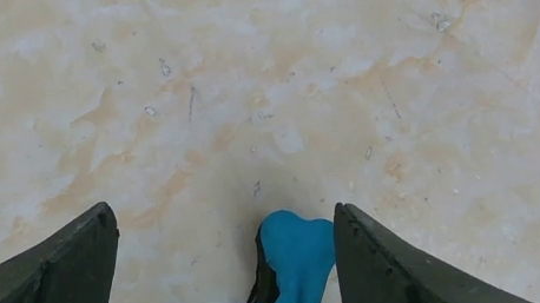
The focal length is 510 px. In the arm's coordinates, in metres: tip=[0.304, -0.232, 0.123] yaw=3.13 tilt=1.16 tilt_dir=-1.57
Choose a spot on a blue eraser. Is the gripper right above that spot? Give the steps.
Blue eraser: pixel (289, 295)
Where the gripper would land: (228, 251)
Offset right in the picture ~ 0.027 m
Offset up in the picture ~ -0.022 m
Picture right, in the arm's axes = (cos(yaw), sin(yaw)) = (cos(3.13), sin(3.13)) = (-1.000, 0.012)
Picture up, in the arm's axes = (-sin(yaw), cos(yaw)) = (-0.012, -1.000)
Move = offset right * picture right + offset up * picture up = 0.027 * (-1.000, 0.012) + (-0.022) * (-0.012, -1.000) = (-0.027, 0.022) m
Goal = tip + move = (0.304, -0.232) + (-0.027, 0.022) = (0.277, -0.210) m
Distance to move = sqrt((-0.027)**2 + 0.022**2) = 0.035 m
Lined up (within 0.02 m)? 0.035 >= 0.02, so no
